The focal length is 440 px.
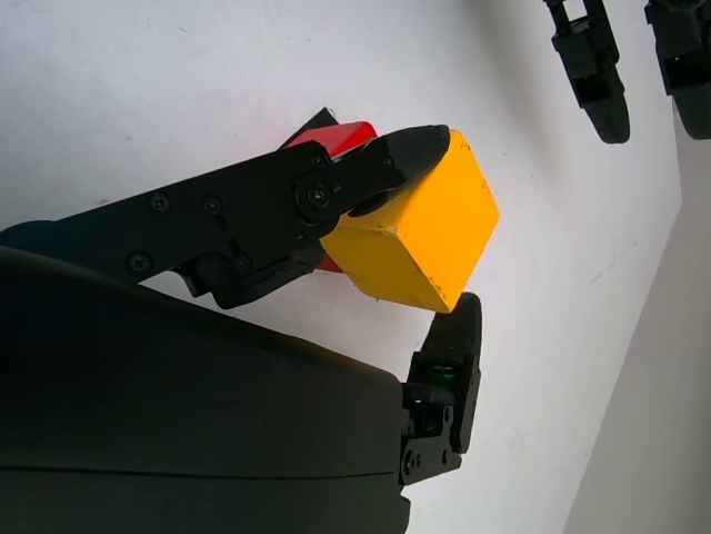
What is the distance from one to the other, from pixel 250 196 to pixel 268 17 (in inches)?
6.26

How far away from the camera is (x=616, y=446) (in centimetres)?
65.7

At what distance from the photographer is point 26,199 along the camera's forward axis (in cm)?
14.7

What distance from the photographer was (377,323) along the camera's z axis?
0.281m

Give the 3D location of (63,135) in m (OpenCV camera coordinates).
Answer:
(-0.106, -0.047, 0.152)

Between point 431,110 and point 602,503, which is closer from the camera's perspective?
point 431,110

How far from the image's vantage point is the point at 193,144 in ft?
0.607

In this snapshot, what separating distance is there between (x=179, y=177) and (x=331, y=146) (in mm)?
65

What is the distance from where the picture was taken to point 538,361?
18.30 inches

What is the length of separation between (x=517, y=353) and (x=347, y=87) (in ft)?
1.006

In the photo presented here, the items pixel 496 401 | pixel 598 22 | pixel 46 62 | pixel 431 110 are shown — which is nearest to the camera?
pixel 46 62

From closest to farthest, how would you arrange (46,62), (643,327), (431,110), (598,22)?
1. (46,62)
2. (598,22)
3. (431,110)
4. (643,327)

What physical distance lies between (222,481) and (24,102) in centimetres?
15.0

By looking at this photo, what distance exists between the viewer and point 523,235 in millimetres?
411

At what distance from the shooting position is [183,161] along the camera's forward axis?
183 millimetres

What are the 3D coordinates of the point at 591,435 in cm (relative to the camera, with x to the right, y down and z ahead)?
(32.9, 24.3, 62.9)

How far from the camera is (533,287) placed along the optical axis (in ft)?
1.433

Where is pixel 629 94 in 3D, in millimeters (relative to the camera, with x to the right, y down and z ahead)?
(358, -236, 586)

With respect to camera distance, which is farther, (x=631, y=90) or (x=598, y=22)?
(x=631, y=90)

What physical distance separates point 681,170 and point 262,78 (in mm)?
991

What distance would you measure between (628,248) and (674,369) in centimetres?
25.8

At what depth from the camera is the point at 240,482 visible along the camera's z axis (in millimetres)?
64
